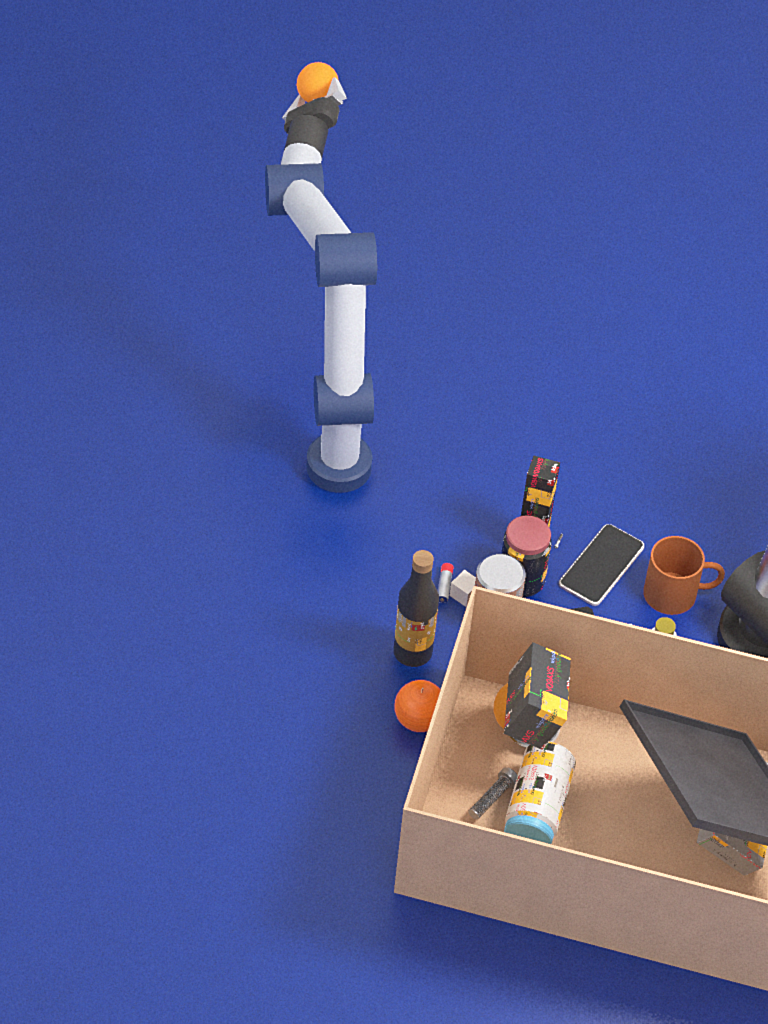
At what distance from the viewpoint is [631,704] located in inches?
157.66

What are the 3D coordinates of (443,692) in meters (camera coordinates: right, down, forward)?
(0.084, 0.254, 3.966)

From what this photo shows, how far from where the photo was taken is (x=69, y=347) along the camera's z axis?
462.1 cm

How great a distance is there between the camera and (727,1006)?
3927 millimetres

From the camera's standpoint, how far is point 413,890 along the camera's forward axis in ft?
13.10

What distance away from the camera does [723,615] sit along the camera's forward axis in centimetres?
430.9

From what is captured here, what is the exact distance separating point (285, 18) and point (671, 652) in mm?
1654

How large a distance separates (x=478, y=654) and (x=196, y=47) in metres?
1.46

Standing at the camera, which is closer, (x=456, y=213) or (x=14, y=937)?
(x=14, y=937)

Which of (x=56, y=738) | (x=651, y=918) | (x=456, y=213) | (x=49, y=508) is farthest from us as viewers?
(x=456, y=213)

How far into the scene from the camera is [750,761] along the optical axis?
4052 mm

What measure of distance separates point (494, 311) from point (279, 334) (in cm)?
36.6

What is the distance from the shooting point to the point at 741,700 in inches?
162.07

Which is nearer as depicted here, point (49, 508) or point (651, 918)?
point (651, 918)

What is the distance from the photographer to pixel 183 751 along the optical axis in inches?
163.02

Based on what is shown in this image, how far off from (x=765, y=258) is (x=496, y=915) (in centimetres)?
140.9

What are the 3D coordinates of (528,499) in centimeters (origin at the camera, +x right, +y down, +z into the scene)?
(22.1, -1.9, 429.8)

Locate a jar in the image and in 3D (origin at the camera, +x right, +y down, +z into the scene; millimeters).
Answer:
(529, 550), at (220, 58, 4259)
